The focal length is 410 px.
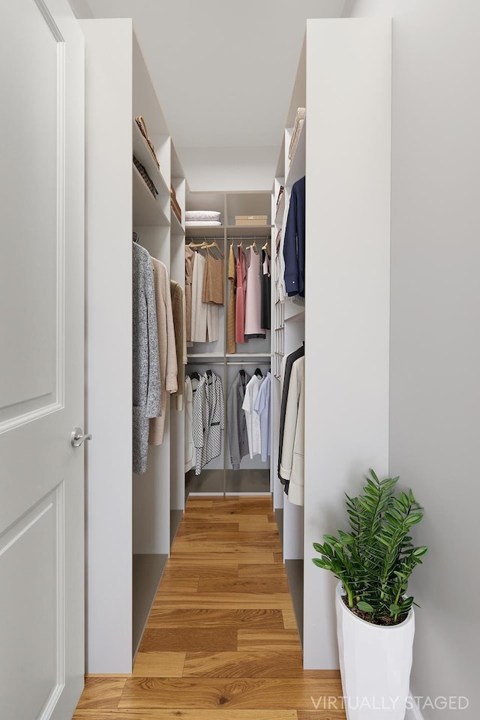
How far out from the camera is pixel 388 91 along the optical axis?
56.7 inches

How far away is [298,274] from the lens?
1639mm

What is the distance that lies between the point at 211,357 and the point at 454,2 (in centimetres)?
249

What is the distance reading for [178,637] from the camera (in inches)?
65.1

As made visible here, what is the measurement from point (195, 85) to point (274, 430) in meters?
2.42

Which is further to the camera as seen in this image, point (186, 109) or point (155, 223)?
point (186, 109)

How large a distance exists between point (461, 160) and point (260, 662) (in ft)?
5.83

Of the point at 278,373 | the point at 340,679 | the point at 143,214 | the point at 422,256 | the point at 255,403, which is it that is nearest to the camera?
the point at 422,256

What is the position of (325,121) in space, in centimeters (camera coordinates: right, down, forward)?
(31, -85, 145)

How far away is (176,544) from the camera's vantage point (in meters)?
2.46

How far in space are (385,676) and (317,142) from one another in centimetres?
168

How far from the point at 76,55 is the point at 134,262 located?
69 centimetres

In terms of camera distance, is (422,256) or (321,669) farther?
(321,669)

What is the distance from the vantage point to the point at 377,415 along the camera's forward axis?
1.47 metres

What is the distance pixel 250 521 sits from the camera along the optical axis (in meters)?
2.79

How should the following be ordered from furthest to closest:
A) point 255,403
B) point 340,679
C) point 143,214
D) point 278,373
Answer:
point 255,403 > point 278,373 > point 143,214 > point 340,679

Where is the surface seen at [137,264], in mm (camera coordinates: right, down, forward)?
(-424, -396, 1679)

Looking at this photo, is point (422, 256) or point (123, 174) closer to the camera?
point (422, 256)

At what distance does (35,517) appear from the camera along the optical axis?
3.50 feet

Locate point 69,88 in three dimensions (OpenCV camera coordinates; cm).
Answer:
(-52, -83, 124)

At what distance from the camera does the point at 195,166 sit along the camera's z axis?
3627mm

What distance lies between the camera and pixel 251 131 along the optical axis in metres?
3.38

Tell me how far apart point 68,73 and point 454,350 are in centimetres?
138
